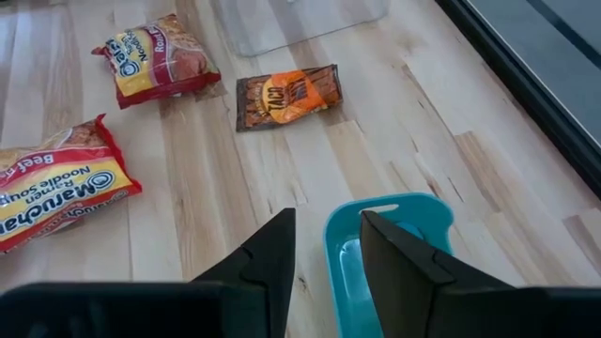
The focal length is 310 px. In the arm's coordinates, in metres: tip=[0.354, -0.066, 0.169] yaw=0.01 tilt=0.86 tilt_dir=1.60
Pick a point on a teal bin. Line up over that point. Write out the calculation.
Teal bin: at (416, 210)
Spot straight below the gripper: (317, 289)
Gap right in the image ≈ 0.084 m
Gap up in the image ≈ 0.057 m
Image right, in the arm's axes = (cos(yaw), sin(yaw)) = (cos(0.01), sin(0.01)) = (1.000, 0.010)
Image up, in the arm's axes = (-sin(yaw), cos(yaw)) = (-0.010, 1.000)
Move = gap right × image right + gap up × image up = 0.084 × (1.000, 0.010) + 0.057 × (-0.010, 1.000) = (0.083, 0.058) m
Target = tip + move = (0.354, -0.066) + (0.083, 0.058) = (0.437, -0.008) m
Length of the move = √(0.083² + 0.058²) = 0.101 m
Lined up before moving (within 0.02 m)? 0.101 ≥ 0.02, so no
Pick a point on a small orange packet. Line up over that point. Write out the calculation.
Small orange packet: at (283, 97)
Spot straight below the gripper: (317, 289)
Gap right in the image ≈ -0.036 m
Gap up in the image ≈ 0.210 m
Image right, in the arm's axes = (cos(yaw), sin(yaw)) = (cos(0.01), sin(0.01)) = (1.000, 0.010)
Image up, in the arm's axes = (-sin(yaw), cos(yaw)) = (-0.010, 1.000)
Move = gap right × image right + gap up × image up = -0.036 × (1.000, 0.010) + 0.210 × (-0.010, 1.000) = (-0.038, 0.210) m
Target = tip + move = (0.354, -0.066) + (-0.038, 0.210) = (0.316, 0.144) m
Length of the move = √((-0.038)² + 0.210²) = 0.213 m
Lined up before moving (within 0.02 m)? 0.213 ≥ 0.02, so no
